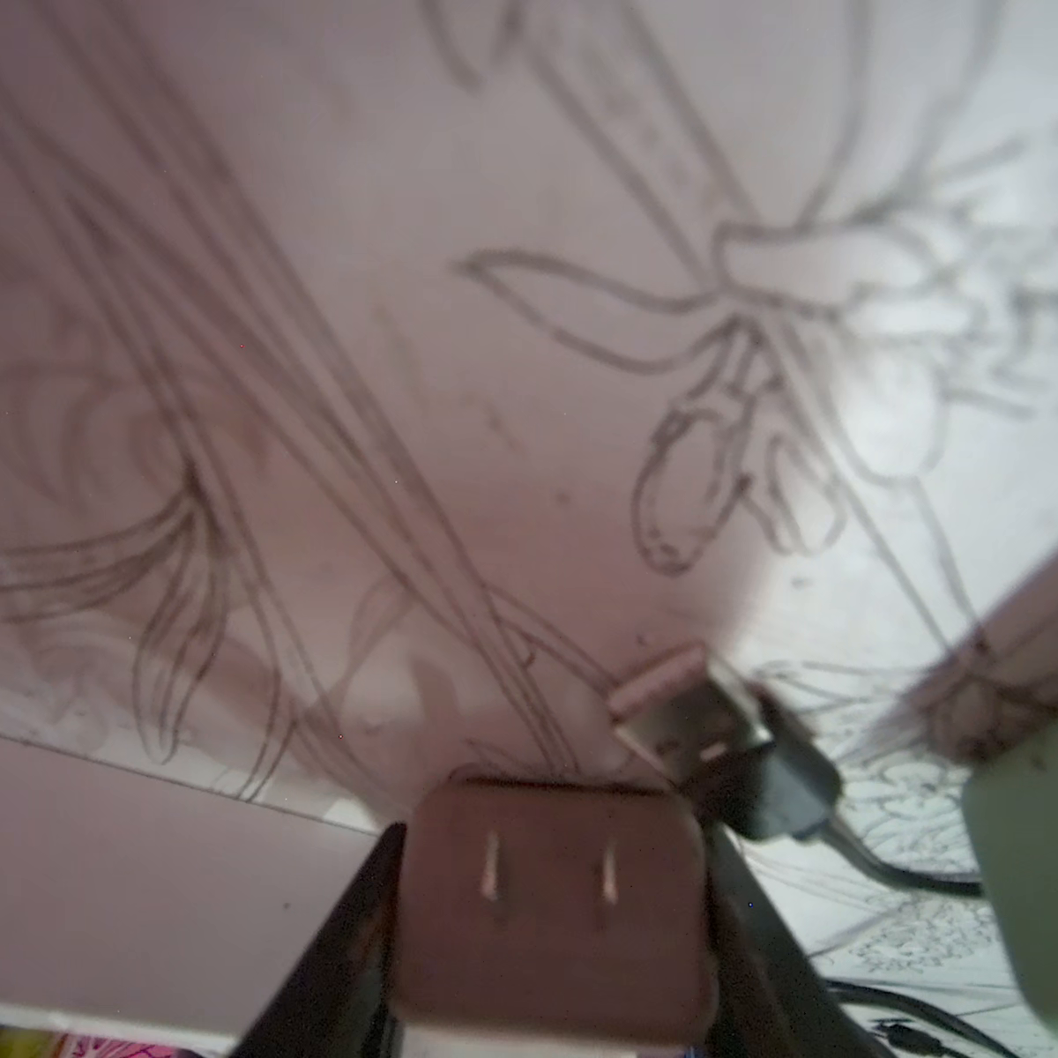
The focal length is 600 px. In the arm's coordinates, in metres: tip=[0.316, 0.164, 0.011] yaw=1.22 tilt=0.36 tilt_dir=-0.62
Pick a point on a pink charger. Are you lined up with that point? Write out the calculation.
Pink charger: at (546, 906)
Where the gripper would land: (556, 816)
Offset right in the picture ~ 0.000 m
Offset up in the picture ~ 0.017 m (as if seen from straight overhead; perspective puts the point's pixel below the landing spot)
Picture right, in the arm's axes = (cos(yaw), sin(yaw)) = (cos(1.22), sin(1.22)) = (0.344, 0.939)
Picture up, in the arm's axes = (-sin(yaw), cos(yaw)) = (-0.939, 0.344)
Move = offset right * picture right + offset up * picture up = 0.000 * (0.344, 0.939) + 0.017 * (-0.939, 0.344) = (-0.016, 0.006) m
New position = tip + move = (0.316, 0.164) + (-0.016, 0.006) = (0.300, 0.170) m
Length of the move = sqrt((-0.016)**2 + 0.006**2) = 0.017 m
Lined up (within 0.02 m)? 0.017 < 0.02, so yes
